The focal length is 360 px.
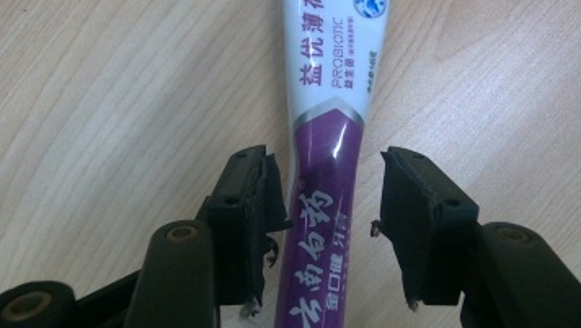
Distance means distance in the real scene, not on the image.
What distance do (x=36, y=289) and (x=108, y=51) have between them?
4.76 inches

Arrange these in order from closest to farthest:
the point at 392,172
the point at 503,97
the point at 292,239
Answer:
the point at 392,172 < the point at 292,239 < the point at 503,97

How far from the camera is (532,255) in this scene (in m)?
0.062

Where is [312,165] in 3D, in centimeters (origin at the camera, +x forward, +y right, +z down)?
(12.8, 0.8, 0.1)

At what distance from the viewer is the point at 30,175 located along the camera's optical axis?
15.6 cm

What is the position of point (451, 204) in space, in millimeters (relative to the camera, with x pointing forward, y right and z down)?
(74, 34, 9)

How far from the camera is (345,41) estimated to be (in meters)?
0.132

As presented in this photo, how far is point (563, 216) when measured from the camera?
0.508 ft

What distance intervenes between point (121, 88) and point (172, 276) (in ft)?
0.387

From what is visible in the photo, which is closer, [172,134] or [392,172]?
[392,172]

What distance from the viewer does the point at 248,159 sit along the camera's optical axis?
0.324ft

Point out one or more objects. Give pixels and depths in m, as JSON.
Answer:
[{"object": "toothpaste tube", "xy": [332, 172], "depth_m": 0.127}]

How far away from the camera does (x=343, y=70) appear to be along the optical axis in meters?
0.130

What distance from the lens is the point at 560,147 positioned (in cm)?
15.3

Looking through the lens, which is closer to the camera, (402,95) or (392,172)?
(392,172)

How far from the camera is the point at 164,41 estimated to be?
0.496 ft

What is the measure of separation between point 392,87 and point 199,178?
0.092 meters

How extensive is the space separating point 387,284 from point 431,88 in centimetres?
8.8
